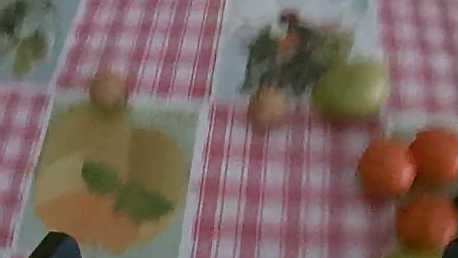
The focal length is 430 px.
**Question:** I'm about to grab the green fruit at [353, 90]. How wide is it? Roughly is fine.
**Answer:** About 49 mm, judging by the image.

